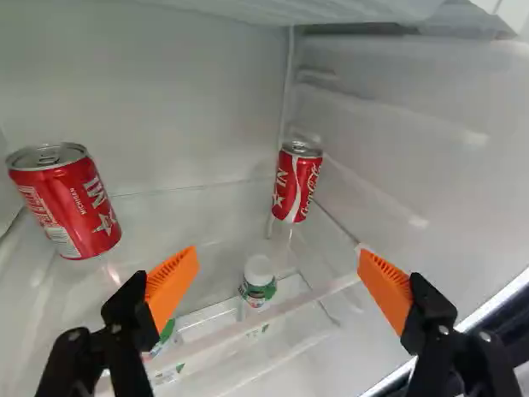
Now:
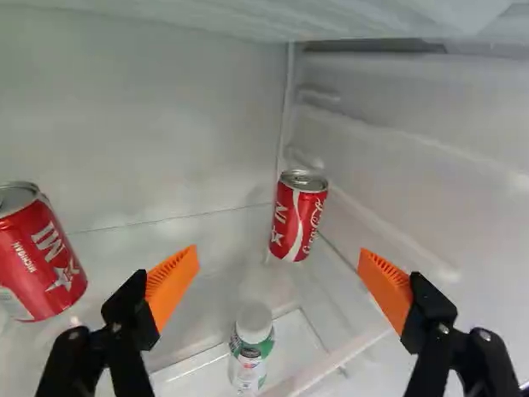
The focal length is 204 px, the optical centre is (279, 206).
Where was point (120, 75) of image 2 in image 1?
[142, 56]
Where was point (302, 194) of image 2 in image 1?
[300, 160]
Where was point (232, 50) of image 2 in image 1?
[239, 33]
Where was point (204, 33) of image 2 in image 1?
[214, 18]
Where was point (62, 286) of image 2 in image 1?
[104, 230]
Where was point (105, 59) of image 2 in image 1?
[129, 42]
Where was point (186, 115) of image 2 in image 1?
[198, 93]
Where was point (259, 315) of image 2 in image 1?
[263, 263]
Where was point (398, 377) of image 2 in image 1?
[380, 318]
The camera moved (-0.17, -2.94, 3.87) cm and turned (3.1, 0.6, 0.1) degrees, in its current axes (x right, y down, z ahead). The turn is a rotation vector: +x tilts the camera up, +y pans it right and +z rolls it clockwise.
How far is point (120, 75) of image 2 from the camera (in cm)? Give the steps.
In image 1: (142, 56)
Lens distortion: small
With the camera's turn undone = (142, 56) rotated by (-3.1, -0.6, -0.1) degrees = (144, 72)
Disparity in x = 144 - 120 = 24 px
Pixels from centre = 144 - 279 = -135 px
Depth = (focal length × move right - pixels from centre × move ahead) / disparity = (204 × (-0.17) - (-135) × 3.87) / 24 = (-34.68 - (-522.45)) / 24 = 487.77 / 24 = 20.3 cm
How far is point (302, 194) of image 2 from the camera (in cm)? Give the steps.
In image 1: (300, 160)
Lens distortion: small
With the camera's turn undone = (300, 160) rotated by (-3.1, -0.6, -0.1) degrees = (298, 171)
Disparity in y = 171 - 194 = -23 px
Pixels from centre = 171 - 206 = -35 px
Depth = (focal length × move down - pixels from centre × move ahead) / disparity = (204 × (-2.94) - (-35) × 3.87) / (-23) = (-599.76 - (-135.45)) / (-23) = -464.31 / (-23) = 20.2 cm
